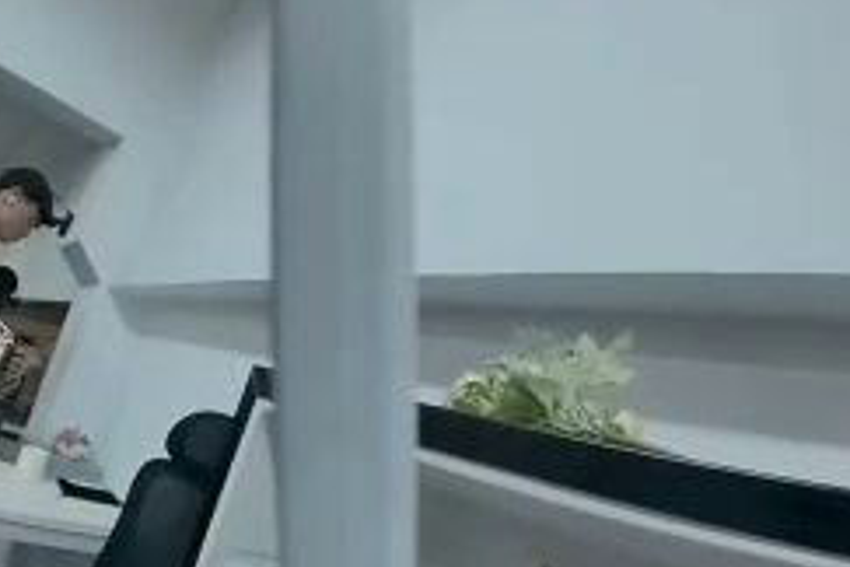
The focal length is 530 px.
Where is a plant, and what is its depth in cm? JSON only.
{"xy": [547, 383], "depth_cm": 41.2}
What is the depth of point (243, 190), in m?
1.511
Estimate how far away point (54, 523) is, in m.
1.289
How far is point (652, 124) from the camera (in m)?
0.641
